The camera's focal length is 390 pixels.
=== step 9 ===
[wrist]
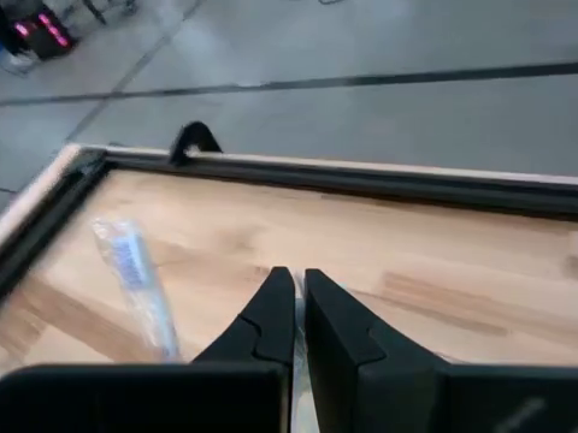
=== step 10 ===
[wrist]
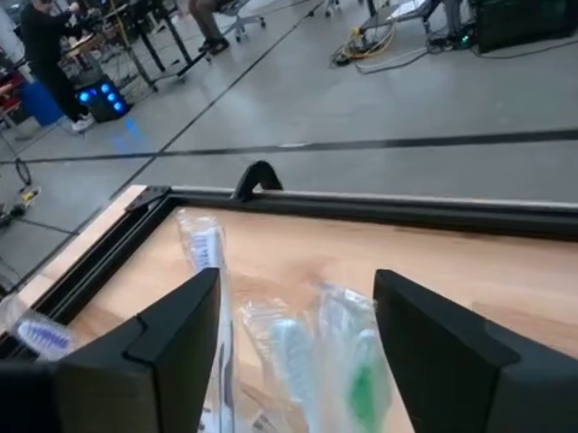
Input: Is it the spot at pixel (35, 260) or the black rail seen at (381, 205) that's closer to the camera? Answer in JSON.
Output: {"value": "black rail seen at (381, 205)"}
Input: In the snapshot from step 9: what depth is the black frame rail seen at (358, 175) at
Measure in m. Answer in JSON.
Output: {"value_m": 0.38}
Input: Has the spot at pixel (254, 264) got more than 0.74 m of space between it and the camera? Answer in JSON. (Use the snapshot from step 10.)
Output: {"value": false}
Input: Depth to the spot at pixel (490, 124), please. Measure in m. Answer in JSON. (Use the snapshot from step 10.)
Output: {"value_m": 1.94}
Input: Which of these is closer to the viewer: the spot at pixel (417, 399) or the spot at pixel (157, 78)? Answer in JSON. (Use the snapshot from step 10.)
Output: {"value": "spot at pixel (417, 399)"}
